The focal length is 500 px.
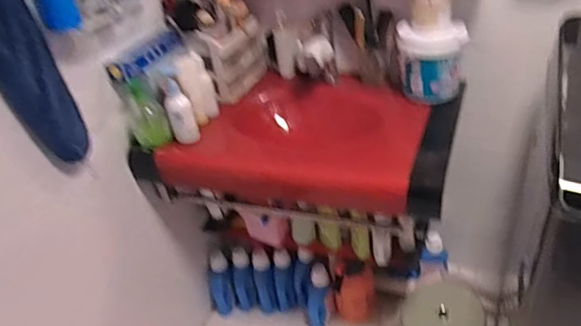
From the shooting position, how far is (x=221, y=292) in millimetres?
1701

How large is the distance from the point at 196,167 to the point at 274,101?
27.4 centimetres

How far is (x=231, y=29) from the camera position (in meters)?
1.328

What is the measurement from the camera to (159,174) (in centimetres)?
130.3

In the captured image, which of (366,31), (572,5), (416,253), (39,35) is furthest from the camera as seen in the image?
(416,253)

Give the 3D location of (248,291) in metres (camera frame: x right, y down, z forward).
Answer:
(-0.140, 0.437, 1.694)

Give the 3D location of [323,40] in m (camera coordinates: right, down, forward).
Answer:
(0.089, -0.316, 1.312)

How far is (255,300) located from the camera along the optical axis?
1700 millimetres

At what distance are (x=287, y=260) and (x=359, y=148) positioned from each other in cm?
51.4

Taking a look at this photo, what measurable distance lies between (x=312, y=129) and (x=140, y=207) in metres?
0.492

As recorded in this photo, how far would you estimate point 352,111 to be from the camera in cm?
131.9

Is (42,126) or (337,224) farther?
(337,224)

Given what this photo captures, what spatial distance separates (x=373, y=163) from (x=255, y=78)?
428 mm

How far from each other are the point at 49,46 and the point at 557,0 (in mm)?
1082

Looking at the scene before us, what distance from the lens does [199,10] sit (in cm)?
131.6

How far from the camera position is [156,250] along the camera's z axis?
1429mm

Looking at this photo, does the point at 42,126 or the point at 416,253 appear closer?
the point at 42,126

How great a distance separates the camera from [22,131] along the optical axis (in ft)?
3.216

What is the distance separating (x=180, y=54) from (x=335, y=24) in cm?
40.2

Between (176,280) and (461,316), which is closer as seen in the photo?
(461,316)

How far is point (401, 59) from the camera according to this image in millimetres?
1225

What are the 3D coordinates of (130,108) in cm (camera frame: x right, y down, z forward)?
(-36.6, -12.4, 121.8)

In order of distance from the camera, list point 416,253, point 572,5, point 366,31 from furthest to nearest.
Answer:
point 416,253 → point 366,31 → point 572,5
